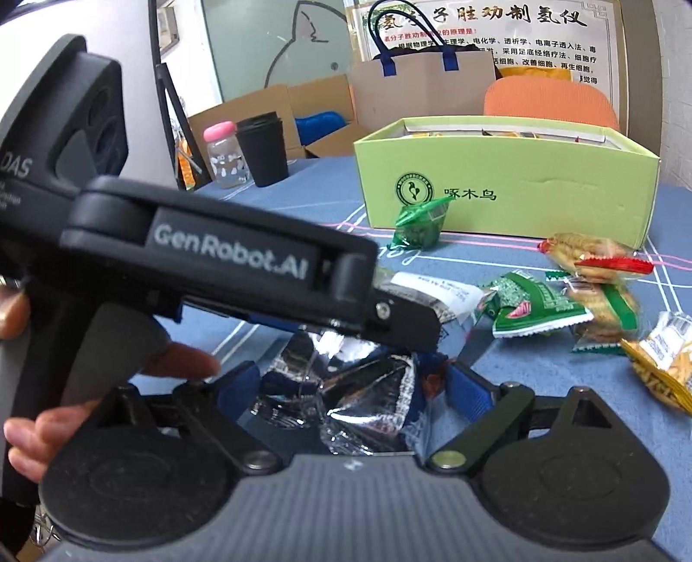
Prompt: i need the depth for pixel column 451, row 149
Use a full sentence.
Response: From where the picture was taken, pixel column 451, row 149 is about 24.6 cm away.

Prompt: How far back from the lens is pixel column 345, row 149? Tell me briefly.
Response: Pixel column 345, row 149 sits 75.4 cm from the camera.

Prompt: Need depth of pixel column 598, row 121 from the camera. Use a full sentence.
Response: The distance from the camera to pixel column 598, row 121 comes out to 52.0 cm.

